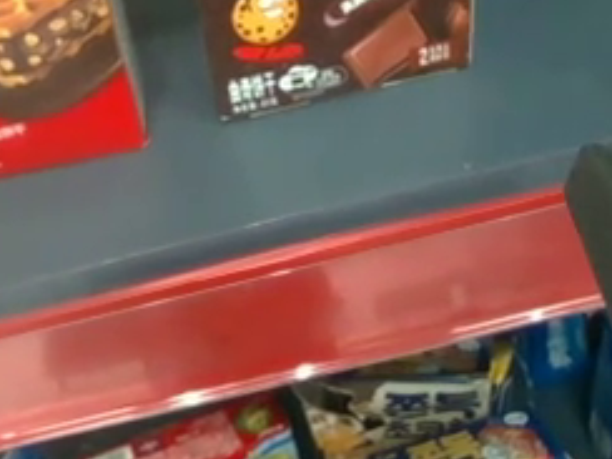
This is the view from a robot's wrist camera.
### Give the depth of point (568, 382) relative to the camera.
about 63.2 cm

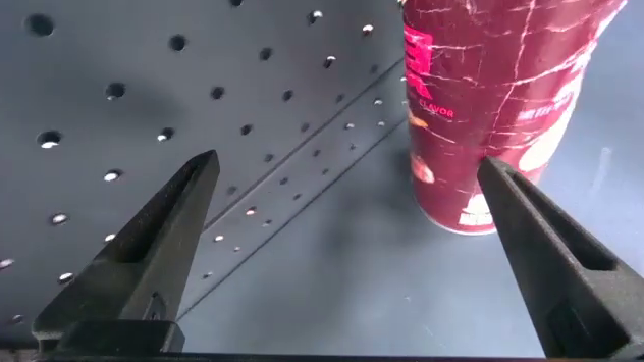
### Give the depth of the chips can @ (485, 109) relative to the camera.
about 11.1 cm

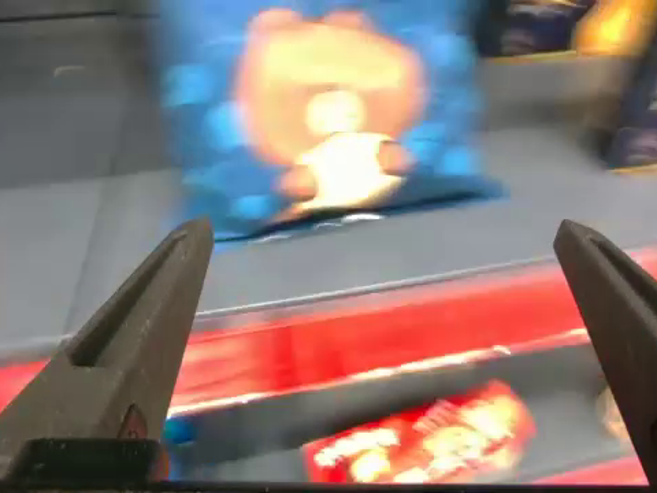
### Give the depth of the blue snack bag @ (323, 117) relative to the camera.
about 21.5 cm

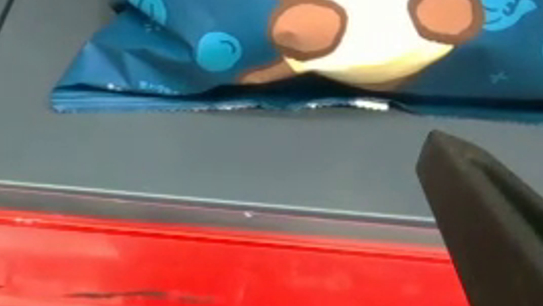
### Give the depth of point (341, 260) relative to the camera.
about 22.1 cm

